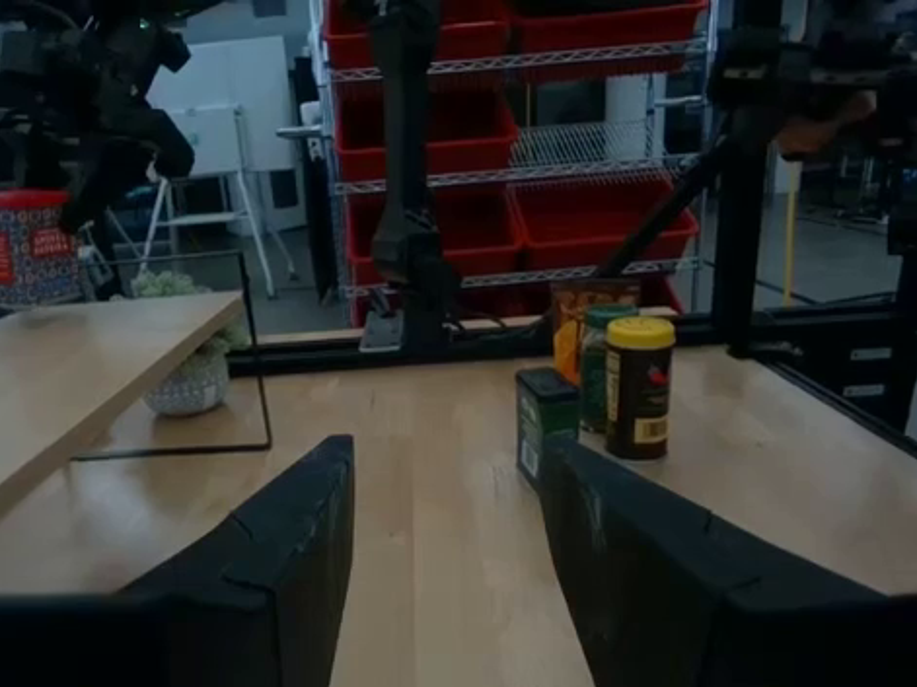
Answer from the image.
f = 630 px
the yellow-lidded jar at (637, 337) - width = 4.5 cm.
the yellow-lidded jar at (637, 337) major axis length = 11.2 cm.
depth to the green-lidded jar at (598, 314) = 53.8 cm.
